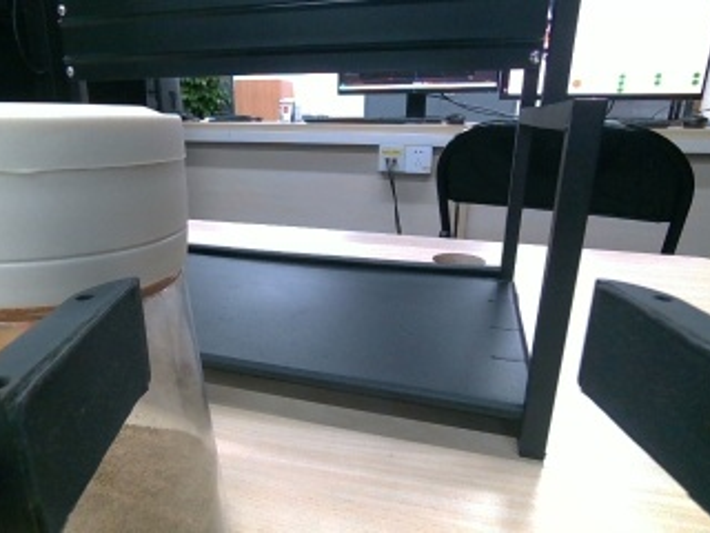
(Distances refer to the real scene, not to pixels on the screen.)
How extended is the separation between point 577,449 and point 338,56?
0.289m

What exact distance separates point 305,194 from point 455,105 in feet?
2.280

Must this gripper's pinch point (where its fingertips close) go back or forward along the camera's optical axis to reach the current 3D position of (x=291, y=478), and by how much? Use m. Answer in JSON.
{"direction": "forward", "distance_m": 0.115}

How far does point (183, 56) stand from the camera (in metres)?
0.370

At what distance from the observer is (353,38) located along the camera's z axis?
1.105 ft

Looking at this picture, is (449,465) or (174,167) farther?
(449,465)

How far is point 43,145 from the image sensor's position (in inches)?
3.84

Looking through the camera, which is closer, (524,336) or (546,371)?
(546,371)

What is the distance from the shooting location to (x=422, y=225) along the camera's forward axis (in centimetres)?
166.1

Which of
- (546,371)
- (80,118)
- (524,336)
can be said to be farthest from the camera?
(524,336)

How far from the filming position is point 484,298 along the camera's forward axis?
0.413 m

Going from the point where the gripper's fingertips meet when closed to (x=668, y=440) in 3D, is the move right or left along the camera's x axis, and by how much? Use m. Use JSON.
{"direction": "right", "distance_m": 0.048}

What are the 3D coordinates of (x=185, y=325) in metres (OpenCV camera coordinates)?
(-0.051, 0.018, 0.143)

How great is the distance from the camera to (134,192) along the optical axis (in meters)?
0.114

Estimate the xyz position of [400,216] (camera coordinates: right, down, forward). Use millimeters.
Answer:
(152, -170, 1669)

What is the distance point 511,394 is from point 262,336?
0.535ft

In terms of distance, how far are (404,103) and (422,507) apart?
1943mm

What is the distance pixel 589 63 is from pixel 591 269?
1377 mm

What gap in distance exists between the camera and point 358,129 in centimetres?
160.6

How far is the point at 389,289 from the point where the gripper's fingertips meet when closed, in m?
0.318

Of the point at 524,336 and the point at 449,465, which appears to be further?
the point at 524,336

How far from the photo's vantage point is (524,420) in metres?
0.242

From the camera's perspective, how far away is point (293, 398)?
290mm

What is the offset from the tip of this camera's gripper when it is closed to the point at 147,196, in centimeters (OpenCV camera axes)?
(-5.3, -2.4, 0.5)

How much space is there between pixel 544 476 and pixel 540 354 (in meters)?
0.062

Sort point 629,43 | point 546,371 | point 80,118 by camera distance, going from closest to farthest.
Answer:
point 80,118, point 546,371, point 629,43

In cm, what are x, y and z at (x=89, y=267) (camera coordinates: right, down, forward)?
(-6.3, 0.0, 11.1)
